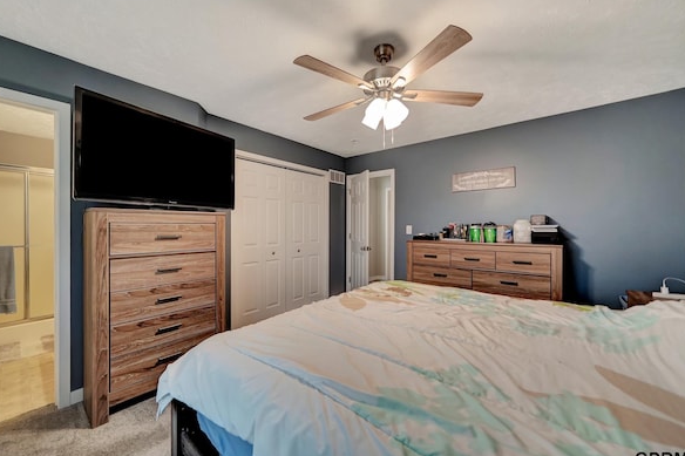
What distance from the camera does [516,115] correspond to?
2.92 m

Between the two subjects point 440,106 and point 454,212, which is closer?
point 440,106

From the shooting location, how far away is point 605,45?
1.75 metres

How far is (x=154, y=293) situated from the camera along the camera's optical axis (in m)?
2.03

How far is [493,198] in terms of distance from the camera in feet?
10.9

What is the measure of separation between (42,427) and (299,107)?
2.98 m

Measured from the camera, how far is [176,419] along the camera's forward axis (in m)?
1.31

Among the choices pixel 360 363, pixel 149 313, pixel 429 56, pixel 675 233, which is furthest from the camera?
pixel 675 233

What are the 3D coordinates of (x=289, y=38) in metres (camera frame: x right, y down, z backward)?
(-0.33, -1.18, -1.71)

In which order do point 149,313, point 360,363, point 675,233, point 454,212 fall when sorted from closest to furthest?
point 360,363 < point 149,313 < point 675,233 < point 454,212

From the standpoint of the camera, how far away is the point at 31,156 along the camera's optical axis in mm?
3230

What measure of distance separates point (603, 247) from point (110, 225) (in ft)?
13.5

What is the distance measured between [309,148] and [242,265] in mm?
1894

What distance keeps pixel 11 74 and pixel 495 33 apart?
3049 mm

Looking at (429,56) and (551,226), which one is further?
(551,226)

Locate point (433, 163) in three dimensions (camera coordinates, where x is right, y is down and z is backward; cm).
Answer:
(122, -88, -379)

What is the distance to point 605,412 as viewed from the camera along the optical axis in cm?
80

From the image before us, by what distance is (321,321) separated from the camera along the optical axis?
150cm

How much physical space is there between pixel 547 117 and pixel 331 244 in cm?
313

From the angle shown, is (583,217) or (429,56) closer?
(429,56)

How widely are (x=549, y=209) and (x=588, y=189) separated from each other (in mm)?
363

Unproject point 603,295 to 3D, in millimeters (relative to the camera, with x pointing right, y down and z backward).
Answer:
(2500, 647, -2735)

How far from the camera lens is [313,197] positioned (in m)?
4.17
